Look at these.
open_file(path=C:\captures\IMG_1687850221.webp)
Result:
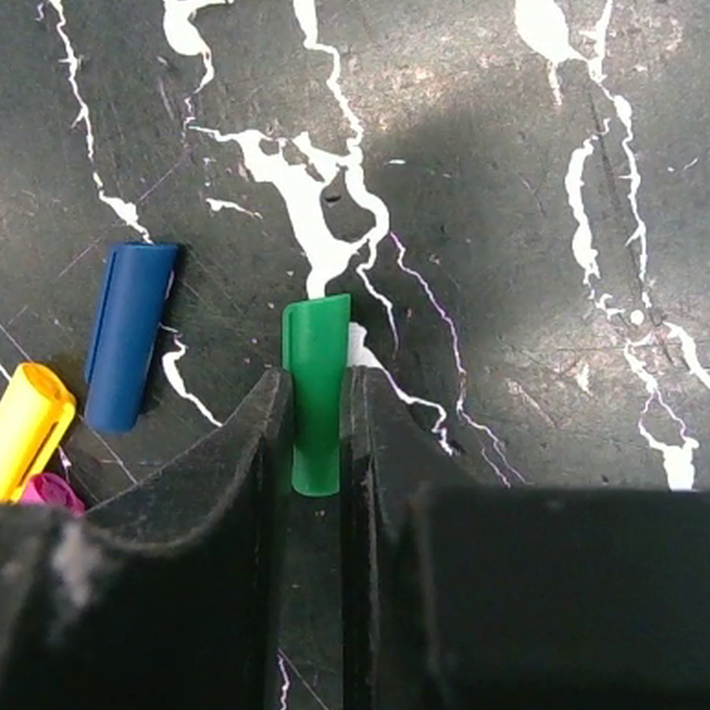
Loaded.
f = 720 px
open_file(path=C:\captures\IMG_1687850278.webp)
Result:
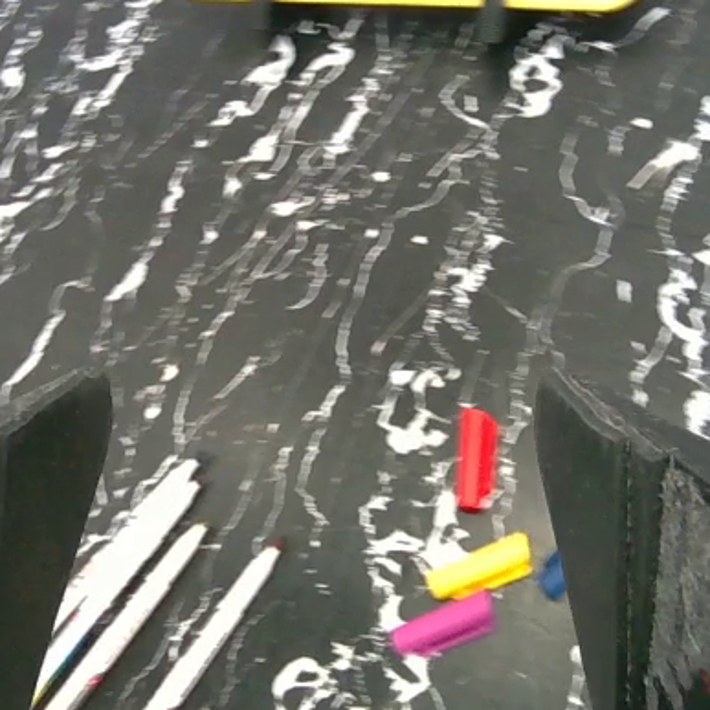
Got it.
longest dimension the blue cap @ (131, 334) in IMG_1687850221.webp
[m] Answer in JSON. {"estimate_m": 0.041}
